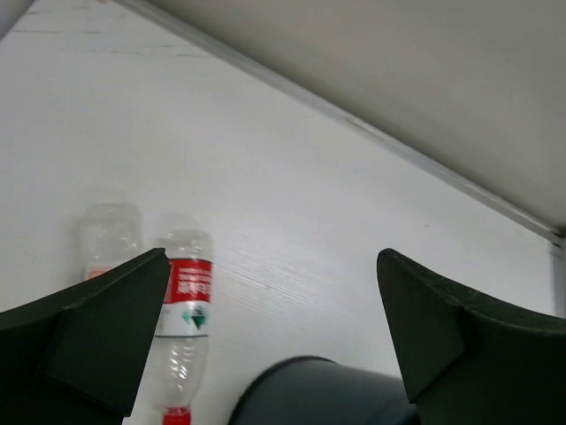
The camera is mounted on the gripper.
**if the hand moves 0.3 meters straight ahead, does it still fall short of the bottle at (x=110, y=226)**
no

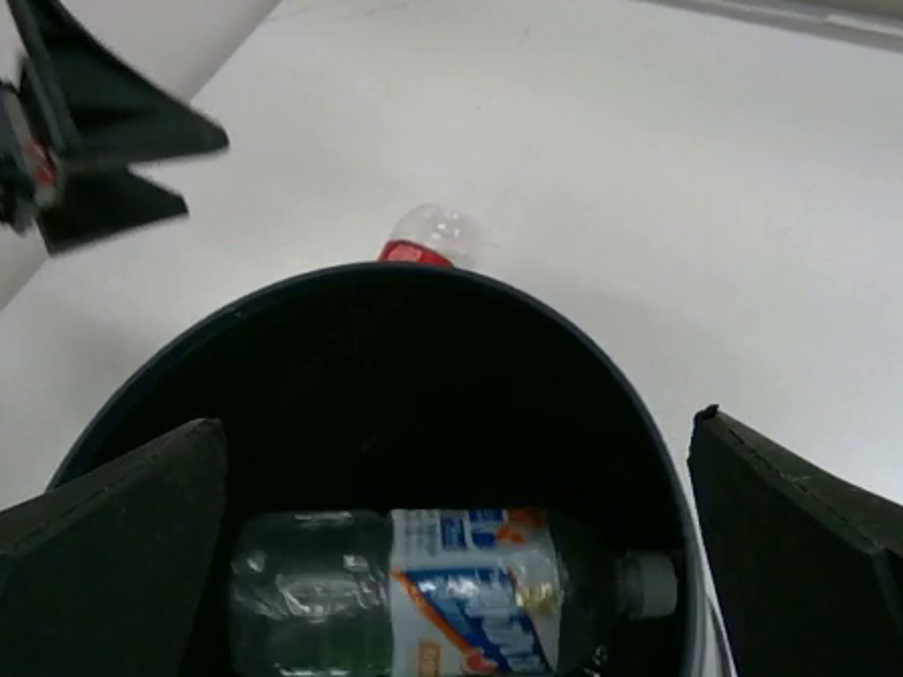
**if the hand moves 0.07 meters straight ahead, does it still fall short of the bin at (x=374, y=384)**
yes

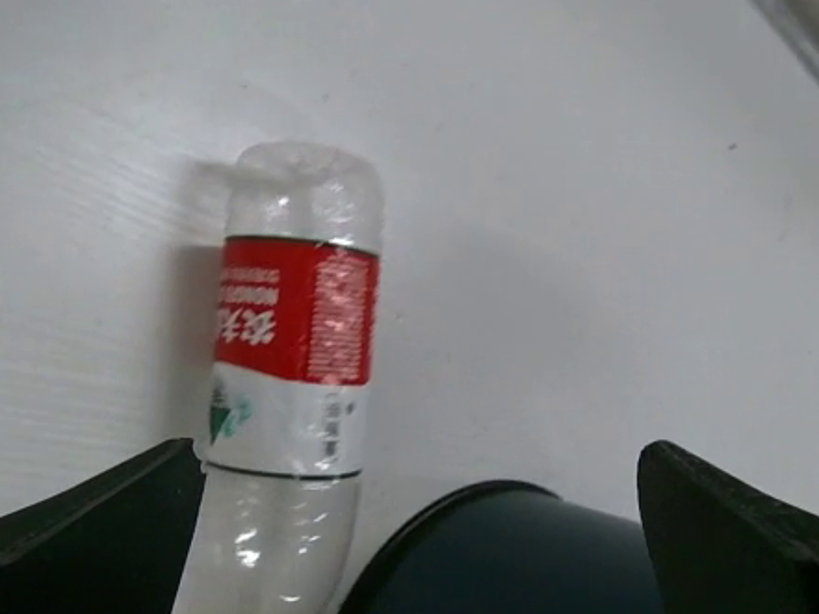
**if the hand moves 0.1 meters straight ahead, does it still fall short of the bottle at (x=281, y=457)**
no

